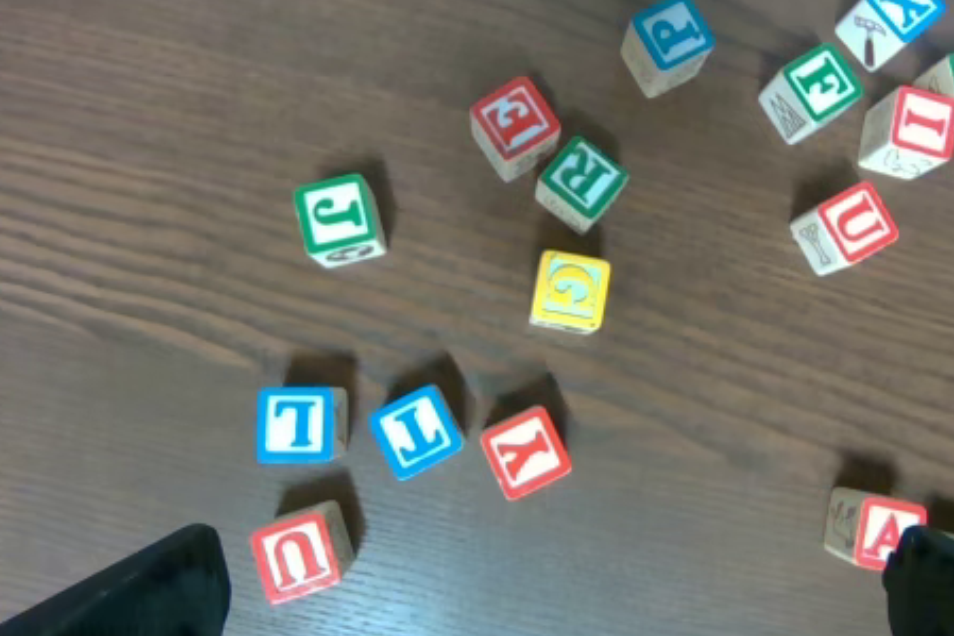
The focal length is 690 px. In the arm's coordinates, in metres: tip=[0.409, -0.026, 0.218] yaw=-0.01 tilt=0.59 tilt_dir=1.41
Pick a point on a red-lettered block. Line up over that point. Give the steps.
Red-lettered block: at (525, 449)
Going straight down, the gripper lands at: (501, 462)
Offset right in the picture ~ 0.010 m
Offset up in the picture ~ 0.005 m
Picture right, in the arm's axes = (cos(yaw), sin(yaw)) = (cos(-0.01), sin(-0.01)) = (1.000, -0.010)
Picture up, in the arm's axes = (-sin(yaw), cos(yaw)) = (0.010, 1.000)
Move = offset right * picture right + offset up * picture up = 0.010 * (1.000, -0.010) + 0.005 * (0.010, 1.000) = (0.010, 0.005) m
Goal = tip + move = (0.409, -0.026) + (0.010, 0.005) = (0.419, -0.021) m
Length of the move = sqrt(0.010**2 + 0.005**2) = 0.011 m
Lined up to begin with (within 0.02 m)? 0.011 < 0.02, so yes
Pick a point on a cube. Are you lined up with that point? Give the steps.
Cube: at (901, 7)
Going straight down, the gripper lands at: (501, 462)
Offset right in the picture ~ 0.181 m
Offset up in the picture ~ 0.210 m
Picture right, in the arm's axes = (cos(yaw), sin(yaw)) = (cos(-0.01), sin(-0.01)) = (1.000, -0.010)
Picture up, in the arm's axes = (-sin(yaw), cos(yaw)) = (0.010, 1.000)
Move = offset right * picture right + offset up * picture up = 0.181 * (1.000, -0.010) + 0.210 * (0.010, 1.000) = (0.183, 0.208) m
Goal = tip + move = (0.409, -0.026) + (0.183, 0.208) = (0.592, 0.182) m
Length of the move = sqrt(0.183**2 + 0.208**2) = 0.277 m
Lined up (within 0.02 m)? 0.277 >= 0.02, so no
